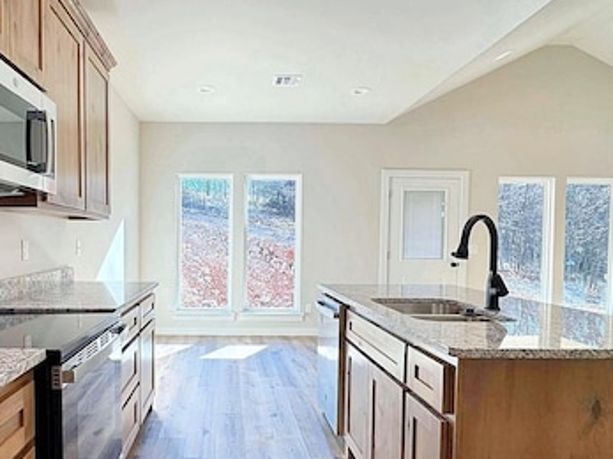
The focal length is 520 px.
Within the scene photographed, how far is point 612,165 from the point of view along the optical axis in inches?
280

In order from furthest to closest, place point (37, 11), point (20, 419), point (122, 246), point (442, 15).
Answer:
point (122, 246), point (442, 15), point (37, 11), point (20, 419)

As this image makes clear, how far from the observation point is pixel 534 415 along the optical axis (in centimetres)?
163

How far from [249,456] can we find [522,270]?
16.8ft

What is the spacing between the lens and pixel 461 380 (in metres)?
1.58

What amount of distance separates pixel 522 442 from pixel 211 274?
16.3 feet

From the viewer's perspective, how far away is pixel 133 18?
317 centimetres

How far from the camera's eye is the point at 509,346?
1579 millimetres

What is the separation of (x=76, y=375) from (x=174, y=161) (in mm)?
5052

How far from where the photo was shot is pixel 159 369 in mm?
4407

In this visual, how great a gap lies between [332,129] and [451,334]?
5030 millimetres

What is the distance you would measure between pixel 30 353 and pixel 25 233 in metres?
1.70

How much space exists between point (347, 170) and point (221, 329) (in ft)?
8.13

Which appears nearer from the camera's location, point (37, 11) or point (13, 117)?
point (13, 117)

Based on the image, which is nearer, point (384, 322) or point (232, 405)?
point (384, 322)

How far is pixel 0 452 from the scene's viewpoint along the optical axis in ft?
3.44

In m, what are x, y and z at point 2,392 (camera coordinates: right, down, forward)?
(-0.70, 0.38, 1.08)

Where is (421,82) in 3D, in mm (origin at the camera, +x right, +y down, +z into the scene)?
(943, -1261, 4782)

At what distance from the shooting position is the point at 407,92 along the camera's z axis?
201 inches

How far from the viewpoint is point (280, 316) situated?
628 centimetres

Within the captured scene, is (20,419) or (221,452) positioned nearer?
(20,419)

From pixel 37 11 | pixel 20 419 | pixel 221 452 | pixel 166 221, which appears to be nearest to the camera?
pixel 20 419

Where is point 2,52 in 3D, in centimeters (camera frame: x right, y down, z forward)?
(-97, -57, 156)
